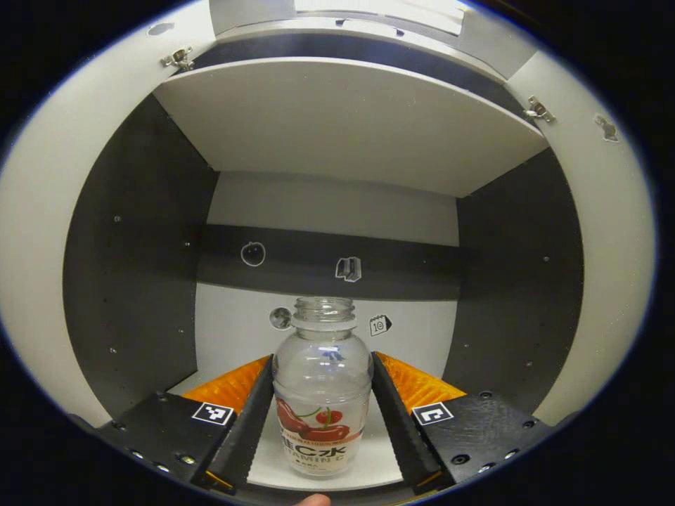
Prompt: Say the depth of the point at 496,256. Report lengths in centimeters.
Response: 28.0 cm

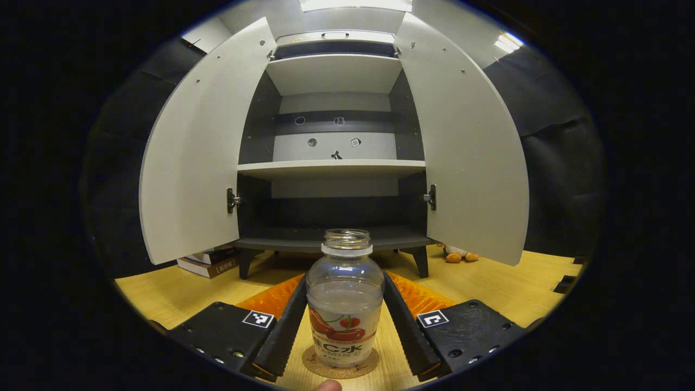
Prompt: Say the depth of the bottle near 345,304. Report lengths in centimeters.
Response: 9.3 cm

